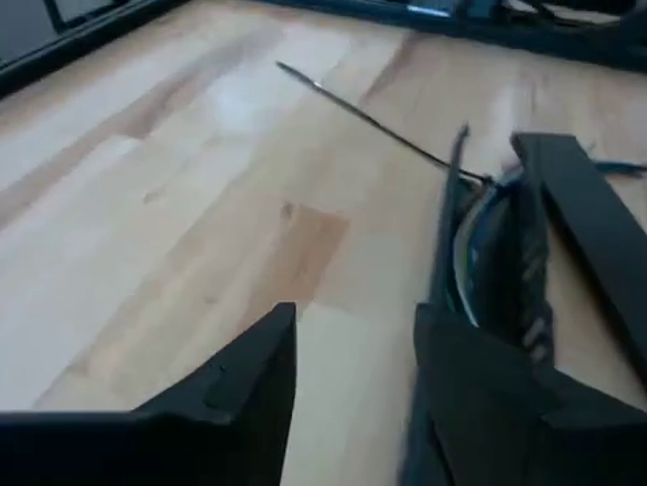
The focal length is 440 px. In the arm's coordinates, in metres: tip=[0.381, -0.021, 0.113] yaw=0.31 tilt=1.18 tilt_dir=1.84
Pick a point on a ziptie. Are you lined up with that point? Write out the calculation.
Ziptie: pixel (369, 115)
Going straight down, the gripper lands at: (318, 484)
Offset right in the image ≈ 0.043 m
Offset up in the image ≈ 0.299 m
Image right, in the arm's axes = (cos(yaw), sin(yaw)) = (cos(0.31), sin(0.31)) = (0.952, 0.305)
Image up, in the arm's axes = (-sin(yaw), cos(yaw)) = (-0.305, 0.952)
Move = offset right × image right + offset up × image up = 0.043 × (0.952, 0.305) + 0.299 × (-0.305, 0.952) = (-0.050, 0.298) m
New position = tip + move = (0.381, -0.021) + (-0.050, 0.298) = (0.331, 0.277) m
Length of the move = √((-0.050)² + 0.298²) = 0.302 m
Lined up (within 0.02 m)? 0.302 ≥ 0.02, so no
